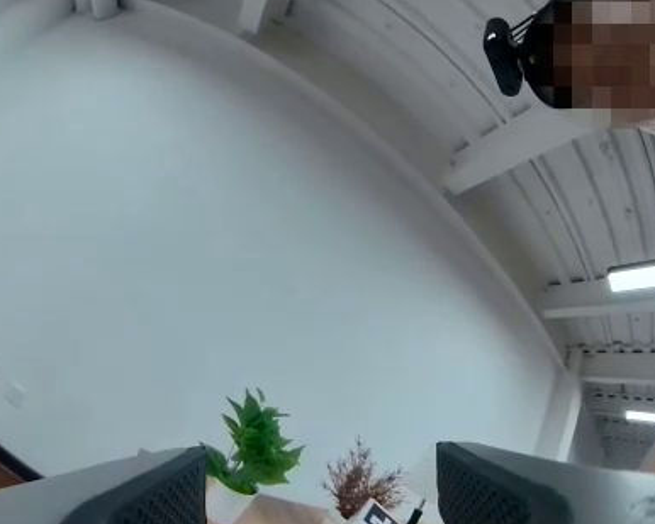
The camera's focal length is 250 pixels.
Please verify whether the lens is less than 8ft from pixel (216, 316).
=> Yep.
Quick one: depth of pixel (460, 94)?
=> 4.5ft.
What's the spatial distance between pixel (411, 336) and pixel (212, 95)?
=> 6.0ft.
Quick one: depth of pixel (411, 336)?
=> 4.8ft.
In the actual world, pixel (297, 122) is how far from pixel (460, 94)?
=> 3.3ft.
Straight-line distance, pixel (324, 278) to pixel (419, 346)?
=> 2.5ft.
